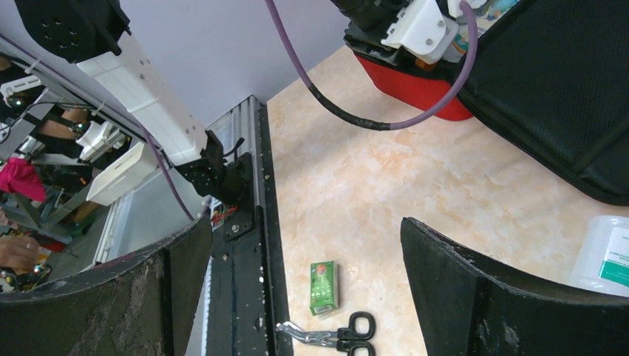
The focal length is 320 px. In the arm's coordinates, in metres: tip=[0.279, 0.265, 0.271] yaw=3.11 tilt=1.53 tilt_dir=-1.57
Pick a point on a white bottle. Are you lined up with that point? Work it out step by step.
White bottle: pixel (599, 276)
Spot straight below the gripper: (443, 332)
Error right in the image ≈ 0.134 m
Error up in the image ≈ 0.015 m
Image right, in the arm's axes = (cos(yaw), sin(yaw)) = (cos(3.11), sin(3.11)) = (-1.000, 0.032)
Image up, in the arm's axes = (-sin(yaw), cos(yaw)) = (-0.032, -1.000)
Move = error right * image right + error up * image up = 0.134 * (-1.000, 0.032) + 0.015 * (-0.032, -1.000) = (-0.134, -0.011) m
Goal = tip + move = (0.279, 0.265) + (-0.134, -0.011) = (0.145, 0.254) m
Length of the move = sqrt((-0.134)^2 + (-0.011)^2) = 0.134 m
Lined up (within 0.02 m)? 0.134 >= 0.02, so no
